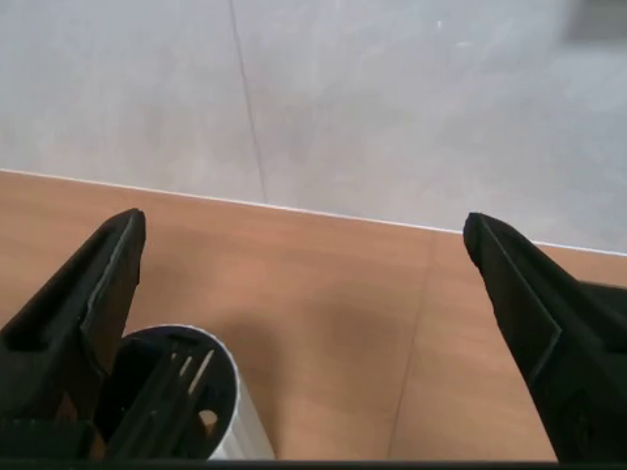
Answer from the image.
Pixel <188, 383> — depth?
(1) 0.187 m
(2) 0.065 m
(3) 0.319 m
(4) 0.110 m
(3) 0.319 m
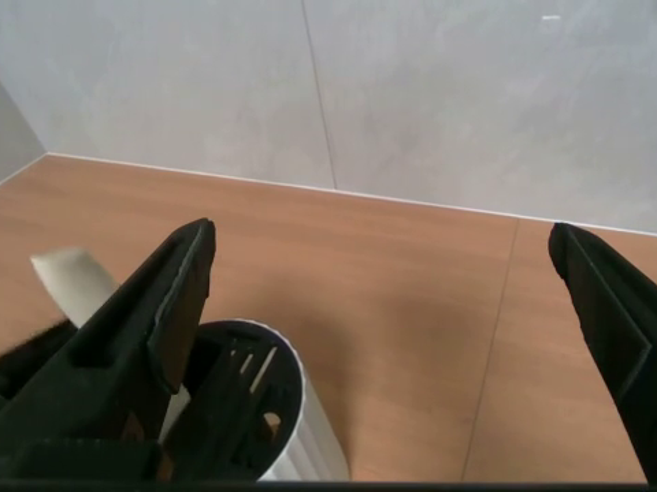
Pixel <516, 321> — depth?
(1) 0.358 m
(2) 1.203 m
(3) 0.803 m
(4) 0.536 m
(4) 0.536 m
